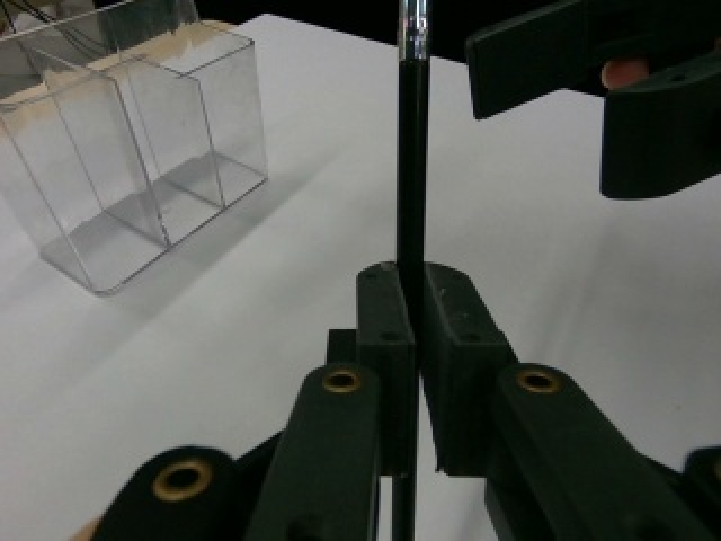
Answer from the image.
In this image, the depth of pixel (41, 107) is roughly 17.6 centimetres.
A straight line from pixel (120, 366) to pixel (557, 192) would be 27.2 centimetres long.
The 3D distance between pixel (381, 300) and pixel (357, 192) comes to 23.2 centimetres.
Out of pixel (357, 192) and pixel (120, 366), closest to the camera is pixel (120, 366).
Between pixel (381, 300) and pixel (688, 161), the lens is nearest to pixel (381, 300).
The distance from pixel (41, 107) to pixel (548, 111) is 35.3 centimetres.
